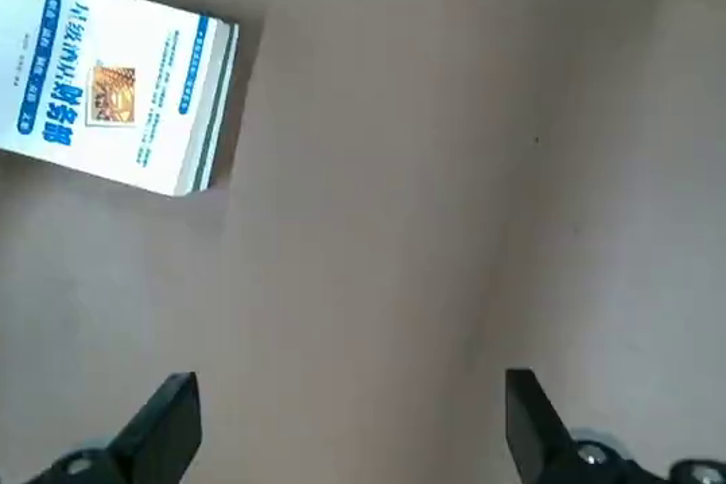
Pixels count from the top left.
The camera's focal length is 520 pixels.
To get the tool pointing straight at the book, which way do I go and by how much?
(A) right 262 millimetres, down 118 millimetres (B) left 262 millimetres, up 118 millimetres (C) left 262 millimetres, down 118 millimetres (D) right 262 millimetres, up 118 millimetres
B
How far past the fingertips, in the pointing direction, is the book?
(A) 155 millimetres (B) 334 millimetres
B
